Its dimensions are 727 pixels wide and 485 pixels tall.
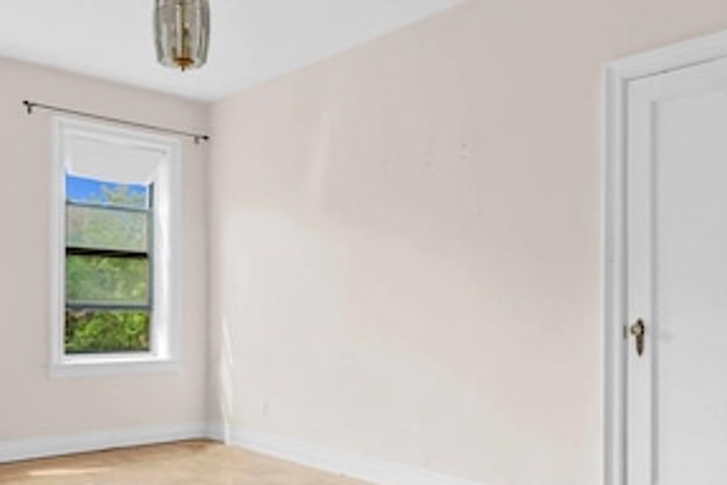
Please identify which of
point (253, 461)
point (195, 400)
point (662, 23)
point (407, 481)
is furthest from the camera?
point (195, 400)

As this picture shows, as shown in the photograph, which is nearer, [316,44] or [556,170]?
[556,170]

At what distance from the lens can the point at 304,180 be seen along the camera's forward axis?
5.28 meters

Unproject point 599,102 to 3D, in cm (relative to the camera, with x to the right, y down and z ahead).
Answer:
(109, -64, 361)

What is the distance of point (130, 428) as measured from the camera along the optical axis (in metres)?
5.59

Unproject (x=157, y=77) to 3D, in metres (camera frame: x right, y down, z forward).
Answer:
(-1.53, -1.19, 5.63)

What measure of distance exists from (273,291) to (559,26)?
8.91 ft

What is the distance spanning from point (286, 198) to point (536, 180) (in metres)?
2.12

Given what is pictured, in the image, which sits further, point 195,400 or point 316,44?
point 195,400

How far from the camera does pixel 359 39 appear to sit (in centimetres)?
485

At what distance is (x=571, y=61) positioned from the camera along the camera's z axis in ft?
12.3

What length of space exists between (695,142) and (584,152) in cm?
52

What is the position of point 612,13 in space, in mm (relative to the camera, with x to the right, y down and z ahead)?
(1138, -1035, 3621)

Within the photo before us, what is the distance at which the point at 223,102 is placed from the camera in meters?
6.13

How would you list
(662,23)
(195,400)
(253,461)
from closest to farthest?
(662,23)
(253,461)
(195,400)

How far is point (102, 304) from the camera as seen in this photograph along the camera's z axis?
571cm

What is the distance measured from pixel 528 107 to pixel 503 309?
1.04 metres

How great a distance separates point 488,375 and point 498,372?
69 millimetres

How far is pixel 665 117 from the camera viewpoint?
134 inches

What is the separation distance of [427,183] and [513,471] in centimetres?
168

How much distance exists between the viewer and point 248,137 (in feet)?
19.1

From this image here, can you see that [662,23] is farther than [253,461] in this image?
No

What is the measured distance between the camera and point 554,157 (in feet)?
12.4
